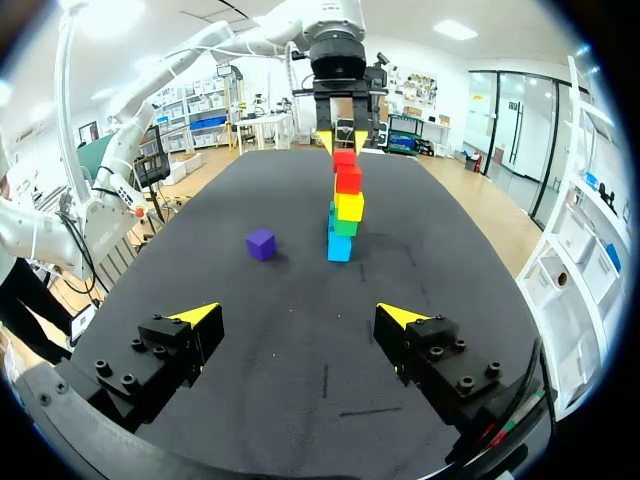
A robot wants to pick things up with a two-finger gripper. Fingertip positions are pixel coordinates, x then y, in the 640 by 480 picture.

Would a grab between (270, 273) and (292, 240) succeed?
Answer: No

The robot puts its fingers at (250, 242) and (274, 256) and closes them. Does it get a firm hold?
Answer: Yes

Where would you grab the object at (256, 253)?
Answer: [[243, 246], [283, 251]]

